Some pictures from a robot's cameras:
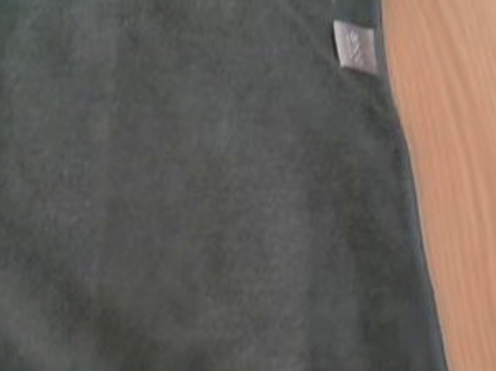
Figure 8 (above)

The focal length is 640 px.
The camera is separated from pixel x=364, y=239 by 342mm.
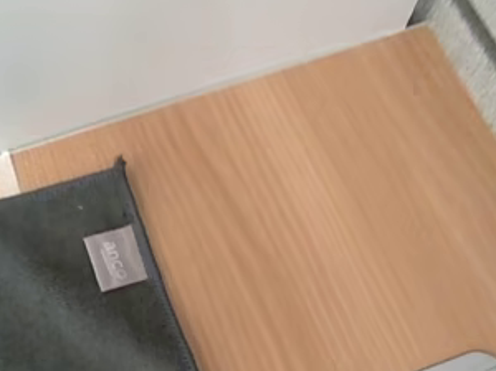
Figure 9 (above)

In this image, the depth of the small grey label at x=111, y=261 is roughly 326mm.
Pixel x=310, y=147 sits 361mm from the camera.
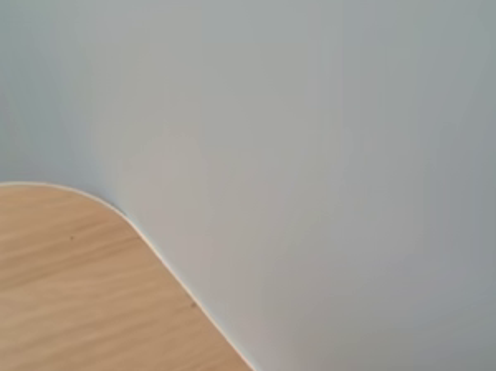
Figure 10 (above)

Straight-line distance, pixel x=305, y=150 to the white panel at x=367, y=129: 24mm.
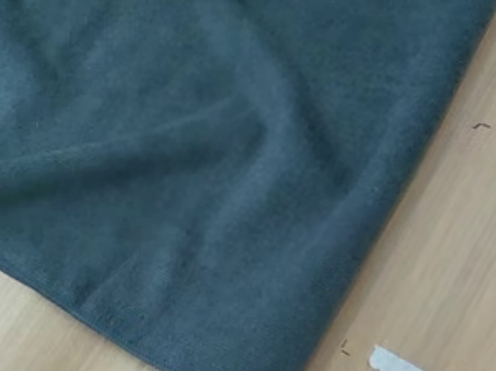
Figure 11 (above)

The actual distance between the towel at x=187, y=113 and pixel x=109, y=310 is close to 139mm.
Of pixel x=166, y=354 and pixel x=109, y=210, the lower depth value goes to pixel x=166, y=354.
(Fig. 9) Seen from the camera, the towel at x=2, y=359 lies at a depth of 303mm.
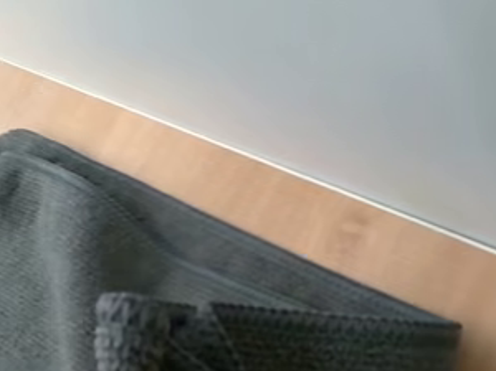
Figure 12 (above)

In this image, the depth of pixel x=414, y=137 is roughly 144mm.
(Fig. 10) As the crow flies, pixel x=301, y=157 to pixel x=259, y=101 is 22mm.
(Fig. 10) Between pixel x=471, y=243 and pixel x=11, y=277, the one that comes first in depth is pixel x=471, y=243.
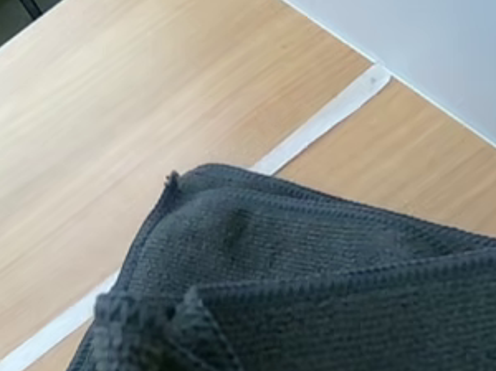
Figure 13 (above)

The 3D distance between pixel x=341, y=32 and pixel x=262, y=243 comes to 130mm.
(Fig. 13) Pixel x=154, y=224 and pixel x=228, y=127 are 63mm apart.
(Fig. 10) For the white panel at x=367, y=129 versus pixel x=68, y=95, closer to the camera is the white panel at x=367, y=129.
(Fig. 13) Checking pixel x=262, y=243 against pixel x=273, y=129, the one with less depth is pixel x=262, y=243.
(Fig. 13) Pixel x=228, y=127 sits 311mm from the camera.
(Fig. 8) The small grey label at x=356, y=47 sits 400mm from the camera.
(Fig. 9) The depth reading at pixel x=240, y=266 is 331mm.
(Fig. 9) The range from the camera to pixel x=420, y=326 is 324mm.
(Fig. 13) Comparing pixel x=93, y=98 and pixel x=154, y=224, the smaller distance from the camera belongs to pixel x=154, y=224.
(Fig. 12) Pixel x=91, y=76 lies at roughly 276mm from the camera.
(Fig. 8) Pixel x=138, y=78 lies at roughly 344mm from the camera.
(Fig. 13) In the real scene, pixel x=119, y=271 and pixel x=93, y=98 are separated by 119mm, point to point.
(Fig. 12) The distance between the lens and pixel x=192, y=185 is 251mm.
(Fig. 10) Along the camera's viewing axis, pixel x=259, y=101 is 192mm out.
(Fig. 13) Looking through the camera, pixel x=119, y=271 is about 283mm away.
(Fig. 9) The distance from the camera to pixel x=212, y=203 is 344mm.
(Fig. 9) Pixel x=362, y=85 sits 379mm from the camera.
